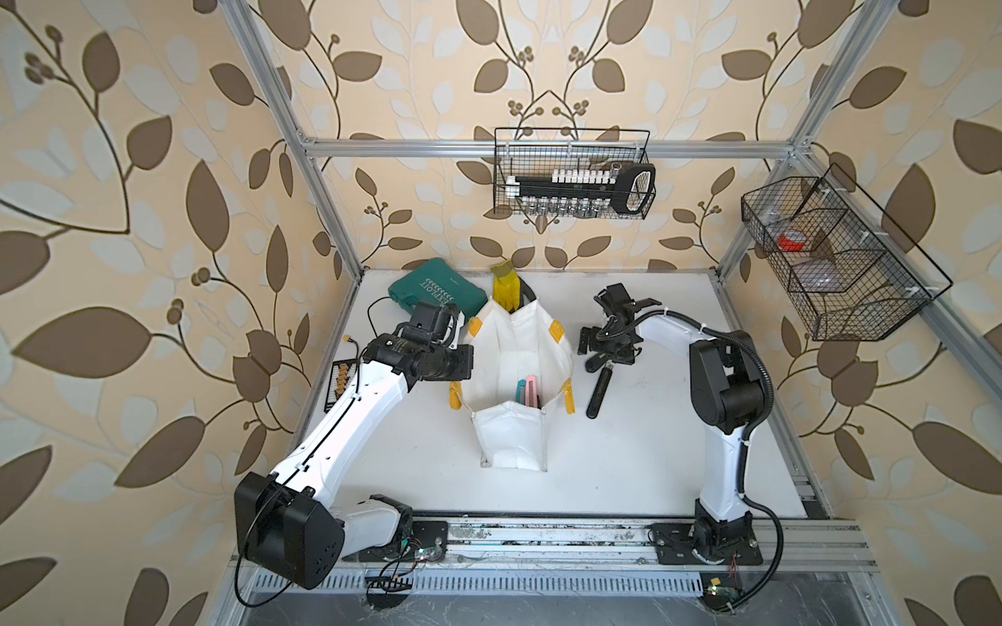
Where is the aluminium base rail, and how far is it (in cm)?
(842, 560), 74.6 cm
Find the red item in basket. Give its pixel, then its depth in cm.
(784, 243), 82.1 cm
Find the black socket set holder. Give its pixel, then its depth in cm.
(586, 191), 86.0 cm
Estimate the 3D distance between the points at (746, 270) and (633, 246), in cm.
34.2
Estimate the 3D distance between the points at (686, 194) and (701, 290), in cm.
31.1
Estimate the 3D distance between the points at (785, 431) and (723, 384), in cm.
55.3
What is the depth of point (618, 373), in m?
0.991
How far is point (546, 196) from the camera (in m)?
0.870
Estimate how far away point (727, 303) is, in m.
1.187
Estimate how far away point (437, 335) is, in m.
0.629
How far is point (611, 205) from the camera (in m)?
0.888
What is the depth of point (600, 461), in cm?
85.6
